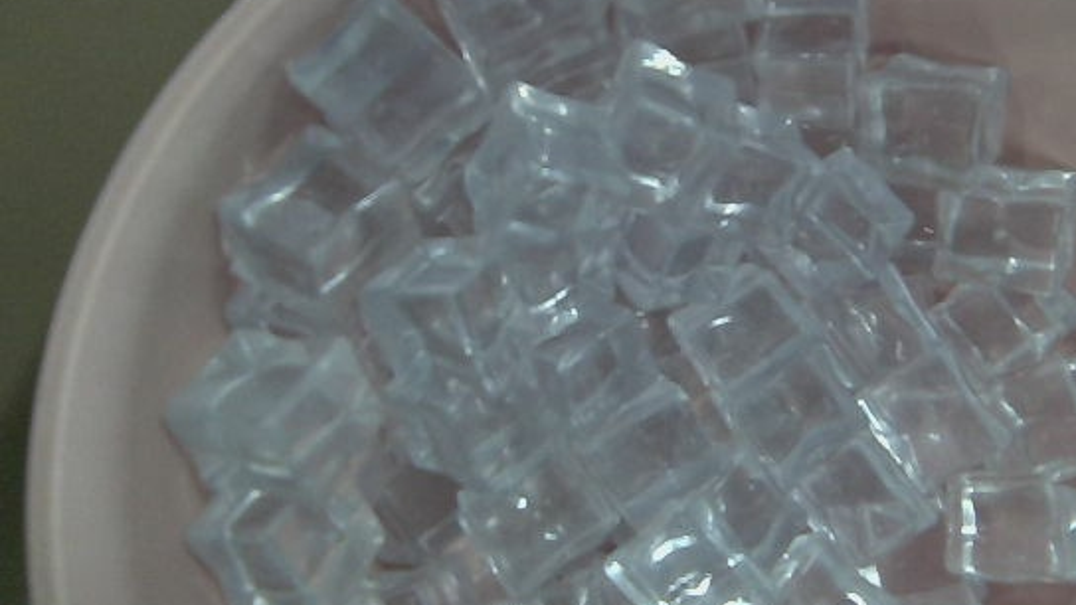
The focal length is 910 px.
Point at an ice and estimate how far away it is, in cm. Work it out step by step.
Location: (1017, 526)
Edge pixels: (1017, 477), (1017, 582)
Apparent span = 582 - 477 = 105 px
Real span ≈ 2.2 cm
Distance = focal length * real span / apparent span = 910 * 2.2 / 105 = 19.1 cm
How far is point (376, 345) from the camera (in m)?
0.17
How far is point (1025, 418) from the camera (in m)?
0.20
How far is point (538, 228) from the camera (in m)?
0.17
